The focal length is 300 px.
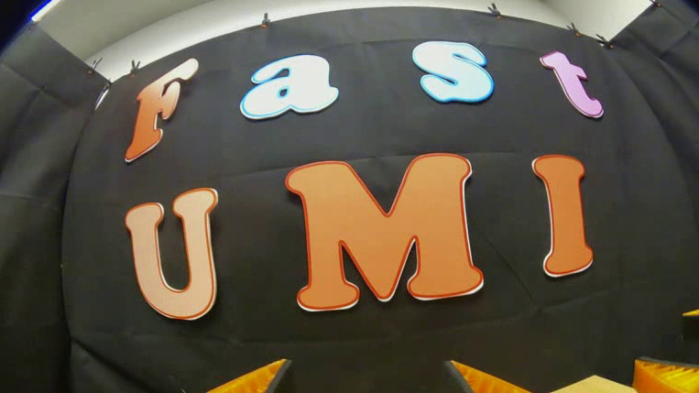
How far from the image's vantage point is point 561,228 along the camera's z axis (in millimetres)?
564

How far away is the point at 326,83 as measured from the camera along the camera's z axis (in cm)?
68.4

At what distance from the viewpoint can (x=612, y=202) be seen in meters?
0.591

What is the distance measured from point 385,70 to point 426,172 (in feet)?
1.059

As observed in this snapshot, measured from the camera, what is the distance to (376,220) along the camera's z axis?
614 millimetres

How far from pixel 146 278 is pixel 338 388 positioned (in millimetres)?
582

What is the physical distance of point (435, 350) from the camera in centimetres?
56.1

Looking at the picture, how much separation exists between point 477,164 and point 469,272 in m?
0.280

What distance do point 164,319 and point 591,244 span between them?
113.2 cm

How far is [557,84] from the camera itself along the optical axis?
2.226ft

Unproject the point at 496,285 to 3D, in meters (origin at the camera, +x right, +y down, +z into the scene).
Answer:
(0.338, 0.220, 0.580)

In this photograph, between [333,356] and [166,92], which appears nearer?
[333,356]

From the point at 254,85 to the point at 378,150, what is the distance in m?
0.388

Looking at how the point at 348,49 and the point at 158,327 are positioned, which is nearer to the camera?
the point at 158,327

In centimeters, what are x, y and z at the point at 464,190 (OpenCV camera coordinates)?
(25.5, -2.3, 62.0)

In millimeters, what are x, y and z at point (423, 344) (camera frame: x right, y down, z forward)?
(167, 376, 567)

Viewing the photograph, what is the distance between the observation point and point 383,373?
55.6 cm

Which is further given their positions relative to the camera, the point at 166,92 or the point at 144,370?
the point at 166,92

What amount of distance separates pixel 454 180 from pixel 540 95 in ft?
1.410

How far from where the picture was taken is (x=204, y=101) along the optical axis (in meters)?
0.700

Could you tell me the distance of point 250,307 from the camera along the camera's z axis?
58.3 centimetres
